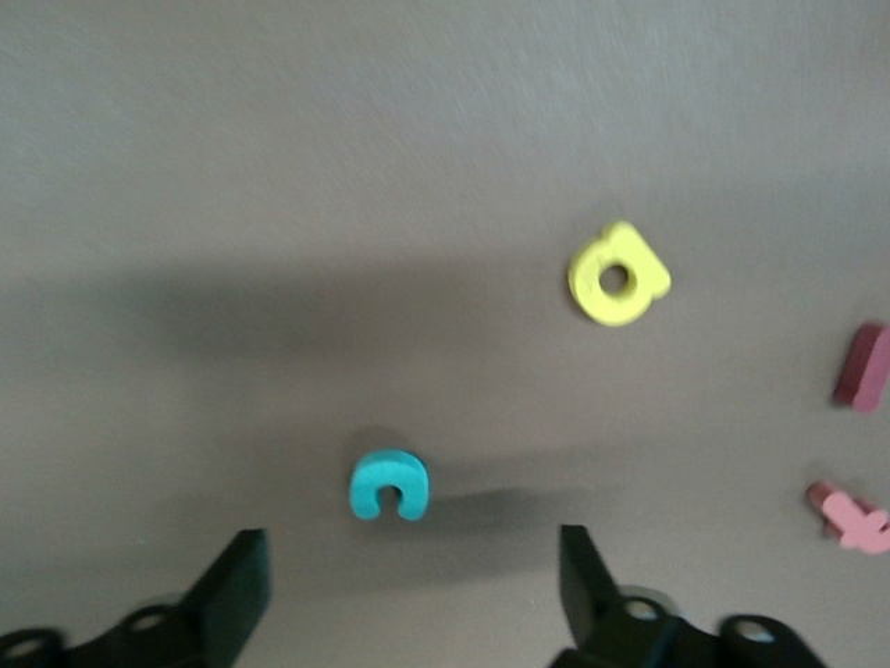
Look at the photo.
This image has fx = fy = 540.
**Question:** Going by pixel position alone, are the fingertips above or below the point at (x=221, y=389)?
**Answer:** below

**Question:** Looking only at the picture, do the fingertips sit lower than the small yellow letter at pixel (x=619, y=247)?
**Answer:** yes

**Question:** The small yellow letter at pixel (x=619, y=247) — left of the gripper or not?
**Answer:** no

